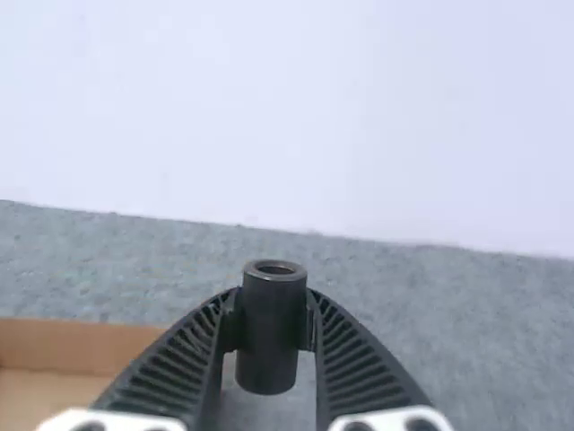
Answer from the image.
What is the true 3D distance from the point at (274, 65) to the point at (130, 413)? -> Approximately 26.8 centimeters.
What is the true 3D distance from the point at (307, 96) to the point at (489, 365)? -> Approximately 22.0 centimeters.
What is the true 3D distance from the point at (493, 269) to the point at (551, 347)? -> Approximately 7.8 centimeters.
